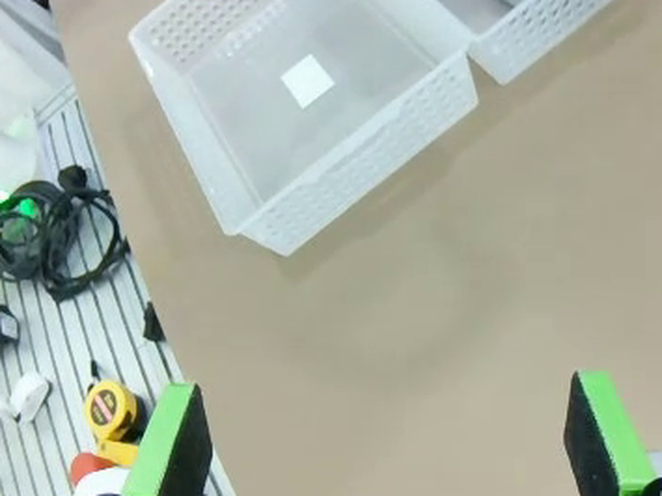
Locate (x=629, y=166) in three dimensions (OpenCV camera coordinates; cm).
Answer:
(20.2, -5.3, 42.8)

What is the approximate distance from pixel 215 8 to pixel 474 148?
0.309m

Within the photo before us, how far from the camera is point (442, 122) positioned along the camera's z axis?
489 mm

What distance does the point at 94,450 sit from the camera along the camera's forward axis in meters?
0.714

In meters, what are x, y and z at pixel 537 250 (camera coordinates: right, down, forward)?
(0.137, 0.003, 0.437)

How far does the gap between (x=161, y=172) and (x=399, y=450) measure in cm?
35.2

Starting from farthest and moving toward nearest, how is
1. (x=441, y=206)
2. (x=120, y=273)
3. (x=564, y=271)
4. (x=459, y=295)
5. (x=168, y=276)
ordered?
(x=120, y=273) → (x=168, y=276) → (x=441, y=206) → (x=459, y=295) → (x=564, y=271)

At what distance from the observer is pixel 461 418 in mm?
418

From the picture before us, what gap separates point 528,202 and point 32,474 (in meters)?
0.653

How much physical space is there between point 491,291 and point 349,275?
0.353 ft

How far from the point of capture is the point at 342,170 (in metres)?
0.470

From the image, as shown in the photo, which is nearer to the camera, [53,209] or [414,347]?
[414,347]

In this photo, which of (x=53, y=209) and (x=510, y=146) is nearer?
(x=510, y=146)

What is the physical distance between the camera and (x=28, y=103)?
203.8cm

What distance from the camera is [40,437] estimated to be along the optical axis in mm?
759

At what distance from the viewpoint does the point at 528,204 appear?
1.483 feet

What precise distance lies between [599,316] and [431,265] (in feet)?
0.402

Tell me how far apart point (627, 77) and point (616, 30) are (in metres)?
0.045

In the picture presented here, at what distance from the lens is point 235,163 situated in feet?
1.927

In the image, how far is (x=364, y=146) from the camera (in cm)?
46.3

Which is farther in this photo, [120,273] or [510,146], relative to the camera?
[120,273]

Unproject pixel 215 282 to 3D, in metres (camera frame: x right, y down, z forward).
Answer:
(-0.094, 0.029, 0.549)

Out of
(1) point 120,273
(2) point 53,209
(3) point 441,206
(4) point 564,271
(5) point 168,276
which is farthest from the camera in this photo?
(2) point 53,209
